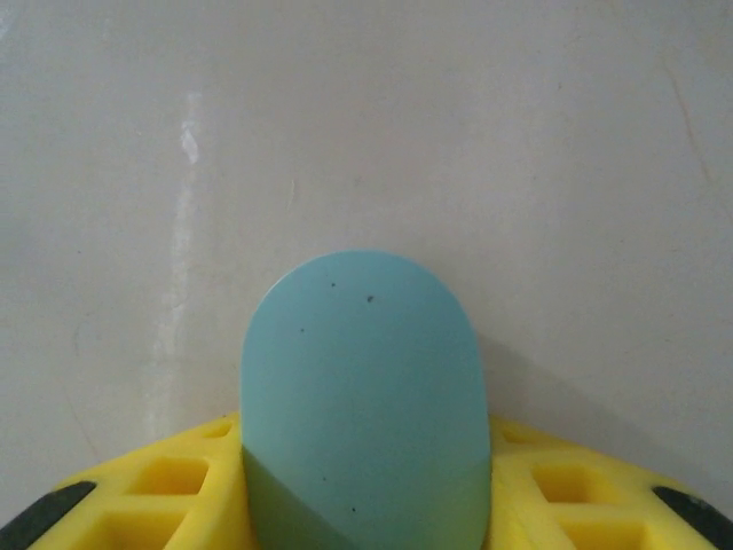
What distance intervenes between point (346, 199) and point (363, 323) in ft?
0.124

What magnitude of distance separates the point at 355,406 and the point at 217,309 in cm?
4.6

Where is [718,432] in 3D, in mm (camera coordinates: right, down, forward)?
(74, 33, 93)

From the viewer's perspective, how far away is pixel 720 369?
94 millimetres

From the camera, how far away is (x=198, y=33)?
0.105 metres

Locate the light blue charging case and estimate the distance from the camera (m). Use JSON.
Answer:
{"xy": [361, 390], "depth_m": 0.070}

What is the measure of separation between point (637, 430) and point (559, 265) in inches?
1.50

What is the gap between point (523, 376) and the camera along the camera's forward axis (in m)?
0.096

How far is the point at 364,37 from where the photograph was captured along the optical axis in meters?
0.103

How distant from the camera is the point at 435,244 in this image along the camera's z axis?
99 mm

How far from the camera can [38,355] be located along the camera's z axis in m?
0.101

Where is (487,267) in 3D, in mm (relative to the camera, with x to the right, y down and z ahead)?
(27, -2, 98)

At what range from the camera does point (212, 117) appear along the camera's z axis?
103mm

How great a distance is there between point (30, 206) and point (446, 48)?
10.3 centimetres

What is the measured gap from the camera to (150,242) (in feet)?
0.334
